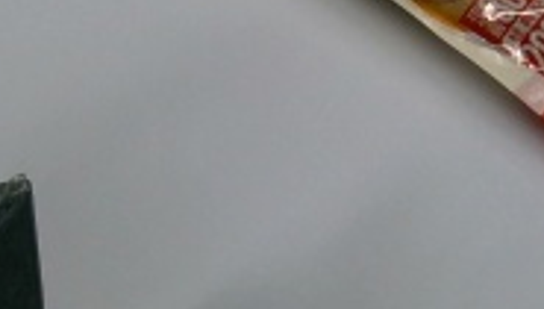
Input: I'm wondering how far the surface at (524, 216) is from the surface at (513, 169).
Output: about 13 mm
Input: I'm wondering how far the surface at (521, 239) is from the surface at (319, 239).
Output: about 47 mm
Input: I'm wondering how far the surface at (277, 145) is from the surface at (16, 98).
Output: about 73 mm
